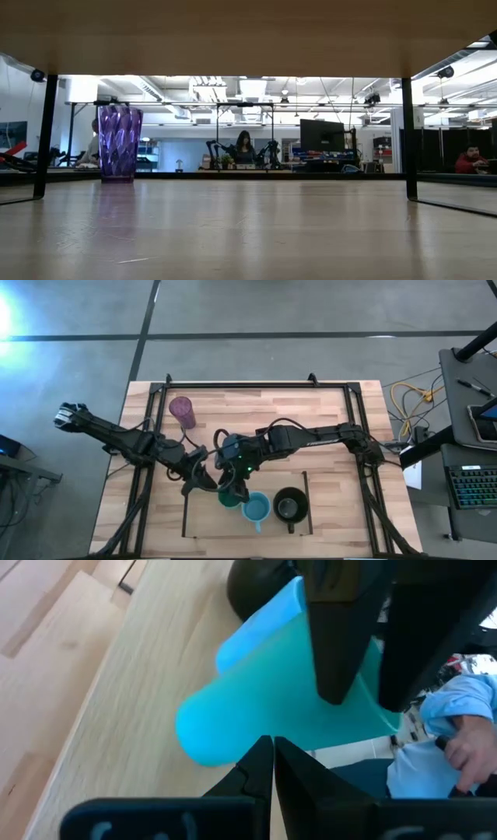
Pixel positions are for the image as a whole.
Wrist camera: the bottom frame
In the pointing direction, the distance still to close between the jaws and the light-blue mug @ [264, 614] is 10.3 cm.
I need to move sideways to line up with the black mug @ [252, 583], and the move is 0.9 cm to the left.
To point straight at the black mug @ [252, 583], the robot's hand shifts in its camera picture up.
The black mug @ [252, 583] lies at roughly 25.7 cm from the camera.
